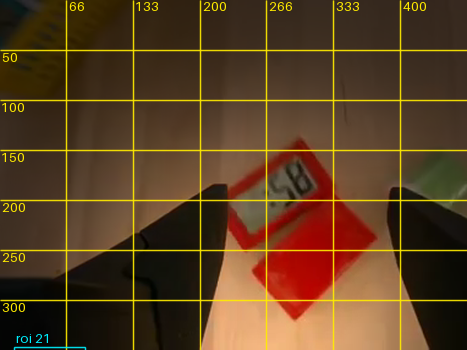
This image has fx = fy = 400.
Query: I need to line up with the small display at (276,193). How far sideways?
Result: Left: 7 millimeters.
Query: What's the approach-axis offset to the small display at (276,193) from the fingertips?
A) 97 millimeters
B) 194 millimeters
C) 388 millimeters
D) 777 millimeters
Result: A)
